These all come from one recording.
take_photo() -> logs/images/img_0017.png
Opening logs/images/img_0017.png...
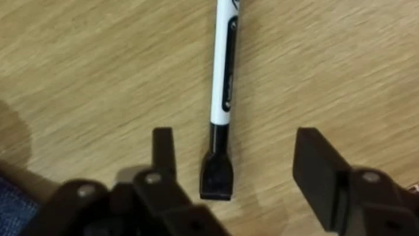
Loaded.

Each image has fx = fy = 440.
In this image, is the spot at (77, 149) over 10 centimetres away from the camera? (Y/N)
Y

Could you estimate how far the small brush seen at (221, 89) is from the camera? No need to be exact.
22 centimetres

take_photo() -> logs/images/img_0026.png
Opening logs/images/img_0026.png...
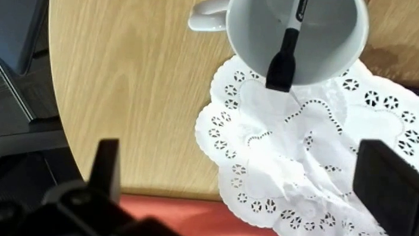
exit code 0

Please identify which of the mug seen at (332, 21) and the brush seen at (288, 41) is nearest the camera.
the brush

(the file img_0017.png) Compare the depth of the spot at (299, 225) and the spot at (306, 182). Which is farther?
the spot at (299, 225)

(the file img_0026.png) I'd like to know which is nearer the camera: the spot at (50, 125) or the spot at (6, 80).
the spot at (50, 125)

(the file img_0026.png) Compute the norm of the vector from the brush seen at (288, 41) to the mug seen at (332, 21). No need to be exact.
8 centimetres

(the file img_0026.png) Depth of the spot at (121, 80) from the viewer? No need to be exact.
49 centimetres

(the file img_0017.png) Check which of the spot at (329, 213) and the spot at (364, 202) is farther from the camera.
the spot at (329, 213)

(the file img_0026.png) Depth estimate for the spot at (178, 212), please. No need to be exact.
56 centimetres

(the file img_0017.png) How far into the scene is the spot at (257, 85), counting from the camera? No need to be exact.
23 centimetres

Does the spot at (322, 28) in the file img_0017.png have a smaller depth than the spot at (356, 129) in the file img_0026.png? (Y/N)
Y

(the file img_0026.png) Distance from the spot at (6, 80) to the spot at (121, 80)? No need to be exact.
133 centimetres

